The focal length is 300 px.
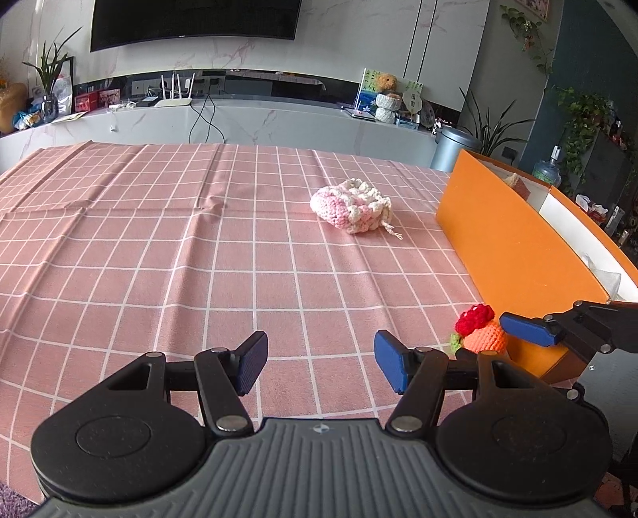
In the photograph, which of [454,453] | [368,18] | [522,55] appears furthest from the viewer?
[522,55]

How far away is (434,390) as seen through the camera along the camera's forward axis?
0.072 meters

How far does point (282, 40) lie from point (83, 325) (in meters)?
1.705

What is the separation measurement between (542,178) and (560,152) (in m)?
0.420

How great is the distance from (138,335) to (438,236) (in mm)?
368

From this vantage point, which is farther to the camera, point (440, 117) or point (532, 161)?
point (532, 161)

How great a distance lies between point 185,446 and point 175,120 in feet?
5.281

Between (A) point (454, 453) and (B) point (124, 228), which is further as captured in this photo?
(B) point (124, 228)

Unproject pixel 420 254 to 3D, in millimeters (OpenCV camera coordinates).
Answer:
(118, -12, 343)

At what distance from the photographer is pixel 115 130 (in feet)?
3.924

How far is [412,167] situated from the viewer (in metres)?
0.610

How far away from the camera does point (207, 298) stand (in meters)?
0.236

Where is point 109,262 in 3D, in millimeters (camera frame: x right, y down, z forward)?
(-211, -3, 241)

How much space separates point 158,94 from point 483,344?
1.862 metres

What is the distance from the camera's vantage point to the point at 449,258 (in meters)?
0.350

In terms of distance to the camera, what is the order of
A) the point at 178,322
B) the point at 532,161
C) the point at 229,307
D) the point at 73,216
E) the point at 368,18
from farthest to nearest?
the point at 532,161 > the point at 368,18 > the point at 73,216 > the point at 229,307 > the point at 178,322

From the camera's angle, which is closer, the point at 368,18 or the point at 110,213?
the point at 110,213

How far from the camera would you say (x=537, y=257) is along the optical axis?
8.63 inches

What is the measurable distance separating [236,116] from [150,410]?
1.541 m

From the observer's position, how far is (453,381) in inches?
3.37

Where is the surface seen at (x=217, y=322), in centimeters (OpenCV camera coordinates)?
(-8.1, 4.5, 22.0)

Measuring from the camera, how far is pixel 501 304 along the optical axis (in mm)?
265

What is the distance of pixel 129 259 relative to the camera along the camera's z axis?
0.251 meters
